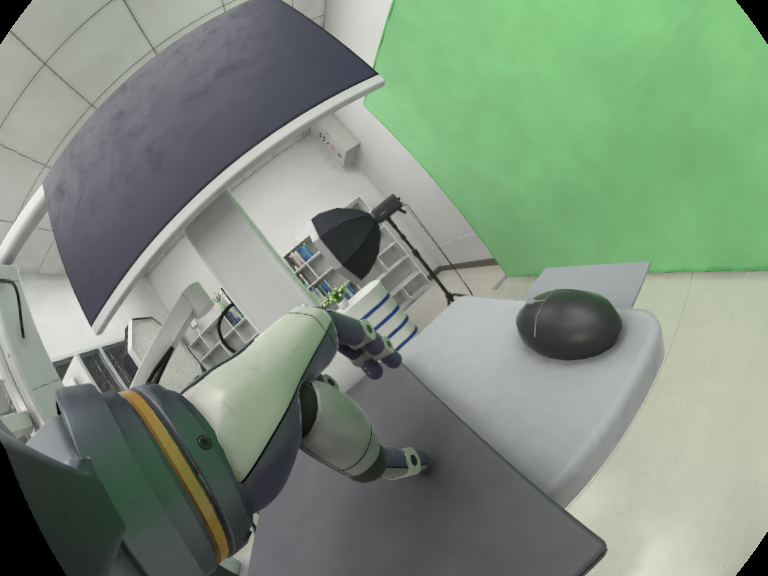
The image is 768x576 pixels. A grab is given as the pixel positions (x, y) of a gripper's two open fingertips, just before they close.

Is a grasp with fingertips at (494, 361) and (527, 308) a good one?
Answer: No

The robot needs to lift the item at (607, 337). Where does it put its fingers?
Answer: [[565, 375], [613, 293]]

